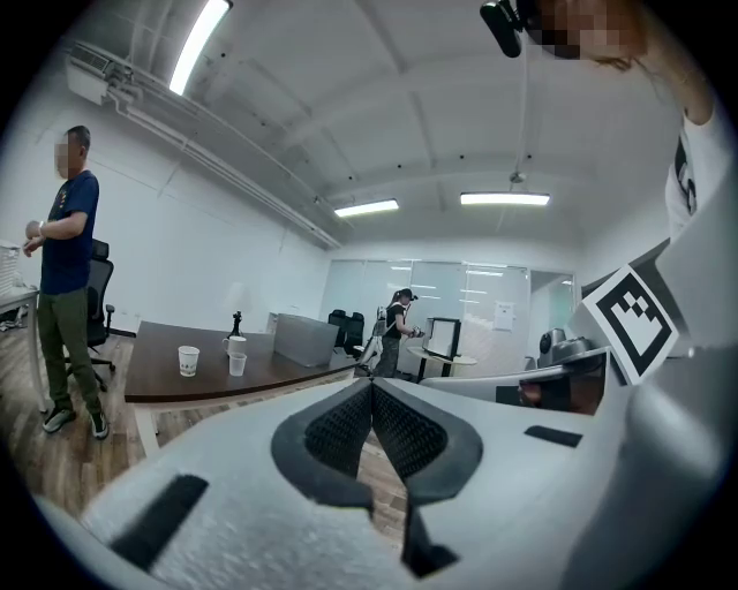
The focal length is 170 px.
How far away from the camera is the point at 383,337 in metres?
2.219

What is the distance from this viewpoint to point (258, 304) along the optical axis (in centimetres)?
309.3

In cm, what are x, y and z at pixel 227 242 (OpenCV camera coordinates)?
(-243.2, -89.2, 246.5)

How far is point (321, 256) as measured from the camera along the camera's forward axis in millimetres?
4421

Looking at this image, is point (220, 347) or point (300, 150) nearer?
point (220, 347)

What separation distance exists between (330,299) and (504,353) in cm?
377.2

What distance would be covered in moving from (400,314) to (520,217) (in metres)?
3.102

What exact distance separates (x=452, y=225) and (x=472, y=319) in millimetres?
1910

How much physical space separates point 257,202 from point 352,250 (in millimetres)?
2350

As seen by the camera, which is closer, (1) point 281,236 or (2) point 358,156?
(2) point 358,156

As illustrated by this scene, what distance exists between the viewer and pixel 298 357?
2.879ft

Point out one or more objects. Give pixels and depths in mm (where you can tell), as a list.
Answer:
- basket [302,340]: 876 mm
- table [162,380]
- paper cup [189,360]

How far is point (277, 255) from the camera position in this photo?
11.006ft

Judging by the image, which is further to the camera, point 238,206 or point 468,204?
point 468,204

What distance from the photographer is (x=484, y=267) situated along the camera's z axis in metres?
2.764

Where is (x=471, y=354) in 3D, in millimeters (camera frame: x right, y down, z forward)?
(1732, 1023, 2586)

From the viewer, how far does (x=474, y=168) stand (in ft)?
6.903

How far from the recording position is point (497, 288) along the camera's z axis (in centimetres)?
259.7
